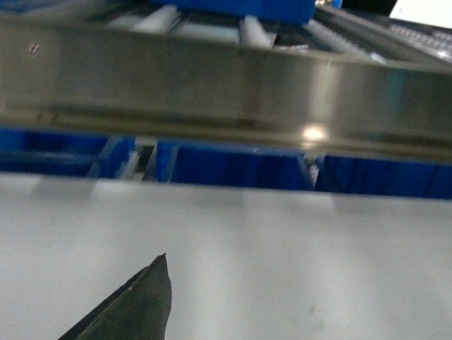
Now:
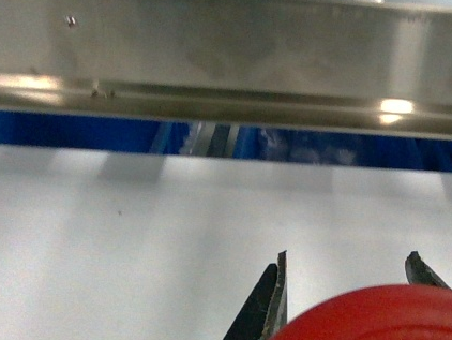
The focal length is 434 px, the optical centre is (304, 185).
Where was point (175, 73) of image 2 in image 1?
[113, 95]
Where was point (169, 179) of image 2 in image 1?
[98, 197]
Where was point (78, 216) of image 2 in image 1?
[10, 225]
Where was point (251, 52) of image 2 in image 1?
[175, 79]
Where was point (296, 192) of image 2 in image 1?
[211, 206]
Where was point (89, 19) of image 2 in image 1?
[46, 49]
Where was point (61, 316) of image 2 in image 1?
out of view
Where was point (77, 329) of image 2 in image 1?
[8, 310]
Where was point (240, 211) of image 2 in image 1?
[162, 220]
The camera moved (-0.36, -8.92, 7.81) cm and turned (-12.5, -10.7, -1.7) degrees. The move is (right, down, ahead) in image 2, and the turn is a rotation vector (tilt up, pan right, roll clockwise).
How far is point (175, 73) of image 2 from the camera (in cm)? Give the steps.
Same point in image 1: (113, 95)
Lens distortion: small
With the camera's turn undone = (113, 95) rotated by (12.5, 10.7, 1.7) degrees = (198, -6)
Parallax in y = -6 - 73 = -79 px
Pixels from centre = -6 - 185 = -191 px
Depth = (focal length * move down - pixels from centre * move ahead) / parallax = (434 * (-8.92) - (-191) * 7.81) / (-79) = (-3871.28 - (-1491.71)) / (-79) = -2379.57 / (-79) = 30.1 cm
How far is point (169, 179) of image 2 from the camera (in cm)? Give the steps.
Same point in image 1: (98, 197)
Lens distortion: small
With the camera's turn undone = (98, 197) rotated by (12.5, 10.7, 1.7) degrees = (189, 99)
Parallax in y = 99 - 179 = -80 px
Pixels from centre = 99 - 185 = -86 px
Depth = (focal length * move down - pixels from centre * move ahead) / parallax = (434 * (-8.92) - (-86) * 7.81) / (-80) = (-3871.28 - (-671.66)) / (-80) = -3199.62 / (-80) = 40.0 cm
